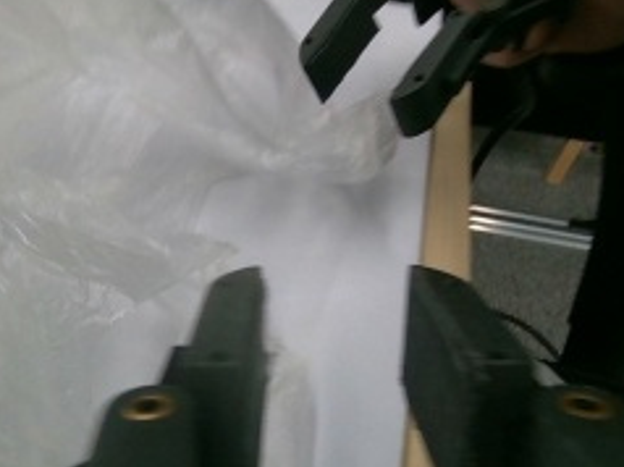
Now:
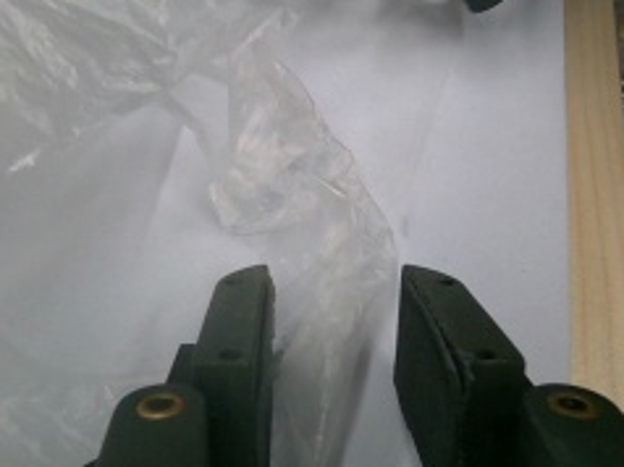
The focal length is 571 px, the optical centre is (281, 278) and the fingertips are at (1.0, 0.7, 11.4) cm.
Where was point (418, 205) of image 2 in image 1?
[318, 356]
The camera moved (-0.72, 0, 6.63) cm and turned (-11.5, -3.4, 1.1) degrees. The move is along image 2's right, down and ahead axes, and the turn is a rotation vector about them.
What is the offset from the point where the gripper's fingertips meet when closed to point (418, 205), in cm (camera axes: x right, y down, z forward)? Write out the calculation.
In image 1: (318, 356)
Lens distortion: small
Corrected for the turn = (318, 356) rotated by (11.5, 3.4, -1.1) degrees = (352, 240)
Disparity in x = 352 − 418 = -66 px
Pixels from centre = 352 − 281 = 71 px
Depth = (focal length × move right − pixels from centre × move ahead) / disparity = (571 × (-0.72) − 71 × 6.63) / (-66) = (-411.12 − 470.73) / (-66) = -881.85 / (-66) = 13.4 cm
Right of the camera = (x − centre x) × depth / focal length = (418 − 281) × 13.4 / 571 = 3.2 cm
Down from the camera = (y − centre y) × depth / focal length = (205 − 278) × 13.4 / 571 = -1.7 cm
From the fingertips = (right, down, depth) − fingertips = (3.2, -1.7, 13.4) − (1.0, 0.7, 11.4) = (2.2, -2.4, 2.0) cm
Would the fingertips close on that exact spot? no
